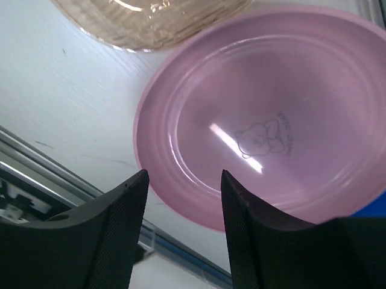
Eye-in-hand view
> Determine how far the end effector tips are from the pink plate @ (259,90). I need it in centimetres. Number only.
8.4
